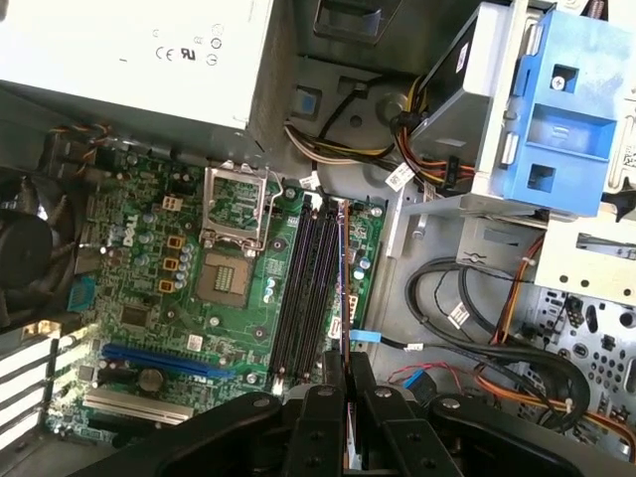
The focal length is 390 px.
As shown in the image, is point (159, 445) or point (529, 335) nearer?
point (159, 445)

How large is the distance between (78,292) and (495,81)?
32.0cm

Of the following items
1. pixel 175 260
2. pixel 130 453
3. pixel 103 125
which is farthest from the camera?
pixel 175 260

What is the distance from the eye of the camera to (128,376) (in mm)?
325

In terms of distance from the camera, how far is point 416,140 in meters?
0.275

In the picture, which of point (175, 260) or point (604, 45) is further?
point (175, 260)

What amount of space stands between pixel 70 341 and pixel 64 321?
31 mm

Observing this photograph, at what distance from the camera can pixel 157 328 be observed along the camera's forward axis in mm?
328

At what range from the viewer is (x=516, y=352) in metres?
0.295

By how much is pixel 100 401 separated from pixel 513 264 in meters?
0.339

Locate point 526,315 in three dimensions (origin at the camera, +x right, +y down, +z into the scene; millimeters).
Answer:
(182, 64, 342)

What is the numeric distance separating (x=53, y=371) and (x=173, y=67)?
0.289 metres

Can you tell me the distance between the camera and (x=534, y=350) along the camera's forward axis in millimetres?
288

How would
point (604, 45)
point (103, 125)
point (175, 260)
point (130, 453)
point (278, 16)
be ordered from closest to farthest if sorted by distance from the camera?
point (130, 453) → point (604, 45) → point (278, 16) → point (103, 125) → point (175, 260)

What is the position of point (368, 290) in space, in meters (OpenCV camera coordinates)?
(0.042, 0.041, 0.335)

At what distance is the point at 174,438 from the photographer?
0.288 feet

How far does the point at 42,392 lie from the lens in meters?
0.326

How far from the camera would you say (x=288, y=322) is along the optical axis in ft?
1.056

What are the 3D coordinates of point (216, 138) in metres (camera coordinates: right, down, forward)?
(-0.058, -0.059, 0.221)

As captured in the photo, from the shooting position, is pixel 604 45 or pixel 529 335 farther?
pixel 529 335

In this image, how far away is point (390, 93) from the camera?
329 mm

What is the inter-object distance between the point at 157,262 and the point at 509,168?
27.0 cm

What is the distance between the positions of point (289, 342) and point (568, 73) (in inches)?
10.07
